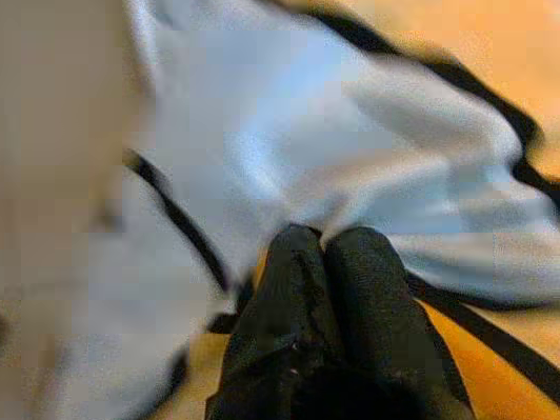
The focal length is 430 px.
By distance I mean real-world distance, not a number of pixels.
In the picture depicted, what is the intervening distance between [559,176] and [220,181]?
0.279ft

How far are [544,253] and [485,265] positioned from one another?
1.3 centimetres

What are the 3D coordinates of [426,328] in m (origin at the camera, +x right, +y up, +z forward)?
(0.023, -0.018, 0.065)

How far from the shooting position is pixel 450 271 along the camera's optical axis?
0.10 metres

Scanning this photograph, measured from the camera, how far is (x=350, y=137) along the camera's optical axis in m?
0.10

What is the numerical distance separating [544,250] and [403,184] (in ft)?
0.11

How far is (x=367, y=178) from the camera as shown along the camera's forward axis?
0.10 meters

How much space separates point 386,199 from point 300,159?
0.02 metres

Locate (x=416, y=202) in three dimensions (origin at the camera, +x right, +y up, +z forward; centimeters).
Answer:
(3.2, 0.2, 9.7)

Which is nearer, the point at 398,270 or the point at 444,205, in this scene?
the point at 398,270

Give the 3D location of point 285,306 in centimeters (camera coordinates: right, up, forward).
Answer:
(0.1, -1.5, 6.5)

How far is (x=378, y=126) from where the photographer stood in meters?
0.10

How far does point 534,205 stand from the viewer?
0.10 m

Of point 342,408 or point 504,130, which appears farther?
point 504,130

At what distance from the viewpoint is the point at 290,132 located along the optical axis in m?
0.11

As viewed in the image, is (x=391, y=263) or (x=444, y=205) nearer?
(x=391, y=263)

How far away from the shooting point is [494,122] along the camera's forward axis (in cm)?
9.5

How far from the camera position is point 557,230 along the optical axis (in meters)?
0.10

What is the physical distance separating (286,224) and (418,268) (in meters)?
0.03

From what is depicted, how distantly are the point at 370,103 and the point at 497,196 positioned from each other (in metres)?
0.04

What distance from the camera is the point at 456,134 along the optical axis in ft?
0.32
